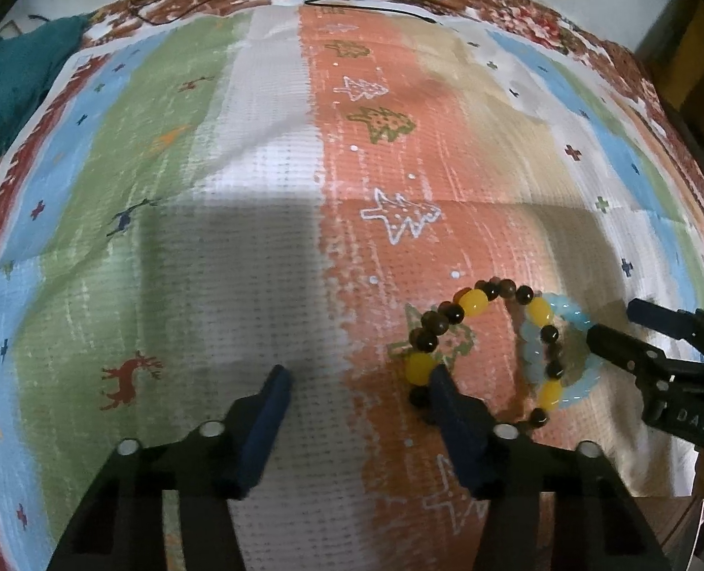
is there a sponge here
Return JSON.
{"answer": false}
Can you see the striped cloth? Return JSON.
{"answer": true}
